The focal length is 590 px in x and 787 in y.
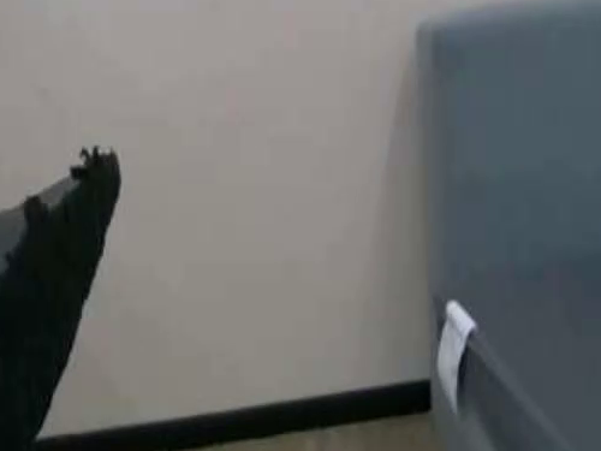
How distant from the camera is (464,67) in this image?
897 millimetres

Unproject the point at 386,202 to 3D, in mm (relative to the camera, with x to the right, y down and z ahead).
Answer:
(160, -33, 1085)

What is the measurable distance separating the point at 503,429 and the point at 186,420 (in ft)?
2.29

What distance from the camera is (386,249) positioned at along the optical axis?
1102 millimetres

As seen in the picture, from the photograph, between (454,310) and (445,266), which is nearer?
(454,310)

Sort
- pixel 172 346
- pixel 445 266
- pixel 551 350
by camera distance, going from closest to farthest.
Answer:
pixel 551 350
pixel 445 266
pixel 172 346

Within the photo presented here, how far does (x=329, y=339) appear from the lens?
1.13m

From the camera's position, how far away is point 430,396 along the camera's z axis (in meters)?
1.14

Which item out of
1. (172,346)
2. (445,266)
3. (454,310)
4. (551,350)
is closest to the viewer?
(551,350)

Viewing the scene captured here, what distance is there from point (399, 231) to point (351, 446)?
31.2 cm

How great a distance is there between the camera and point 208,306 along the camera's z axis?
1106 millimetres

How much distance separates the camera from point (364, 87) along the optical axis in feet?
3.42

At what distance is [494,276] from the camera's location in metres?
0.86

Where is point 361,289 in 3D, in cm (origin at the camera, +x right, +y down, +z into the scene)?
(11.6, 8.9, 111.4)

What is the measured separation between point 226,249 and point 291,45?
0.998 ft

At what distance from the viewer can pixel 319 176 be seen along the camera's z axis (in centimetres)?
107.0

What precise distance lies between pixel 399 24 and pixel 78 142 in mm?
592

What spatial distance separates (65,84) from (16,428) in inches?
40.28

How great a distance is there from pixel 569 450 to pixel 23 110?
93.5 centimetres

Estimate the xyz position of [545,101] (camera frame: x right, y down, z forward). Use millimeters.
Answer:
(379, -144, 889)

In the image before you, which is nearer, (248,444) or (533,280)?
(533,280)

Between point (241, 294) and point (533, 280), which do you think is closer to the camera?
point (533, 280)

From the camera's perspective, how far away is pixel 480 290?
32.11 inches
